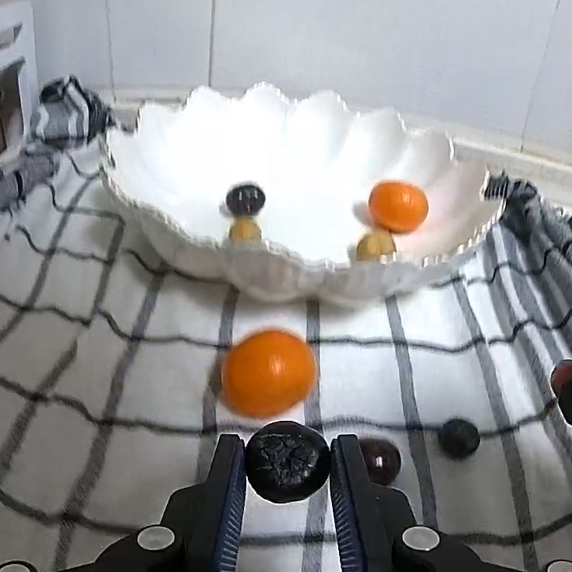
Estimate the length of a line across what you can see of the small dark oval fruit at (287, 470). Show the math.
True size ≈ 2.1 cm
Opposite edges: (287, 421), (287, 502)
Apparent size = 502 − 421 = 81 px
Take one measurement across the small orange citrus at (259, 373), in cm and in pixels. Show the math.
True size ≈ 4.4 cm
Opposite edges: (221, 373), (316, 373)
Apparent size = 316 − 221 = 95 px
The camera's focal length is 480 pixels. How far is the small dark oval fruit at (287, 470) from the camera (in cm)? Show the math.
Depth = focal length × true size / apparent size = 480 × 2.1 / 81 = 12.4 cm
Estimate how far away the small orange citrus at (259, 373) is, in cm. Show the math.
Depth = focal length × true size / apparent size = 480 × 4.4 / 95 = 22.2 cm
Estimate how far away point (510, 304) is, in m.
0.30
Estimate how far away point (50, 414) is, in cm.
21.9
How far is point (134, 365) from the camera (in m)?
0.25
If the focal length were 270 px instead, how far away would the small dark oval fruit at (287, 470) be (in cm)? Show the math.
Depth = focal length × true size / apparent size = 270 × 2.1 / 81 = 7.0 cm
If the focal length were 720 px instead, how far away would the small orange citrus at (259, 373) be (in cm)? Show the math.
Depth = focal length × true size / apparent size = 720 × 4.4 / 95 = 33.3 cm
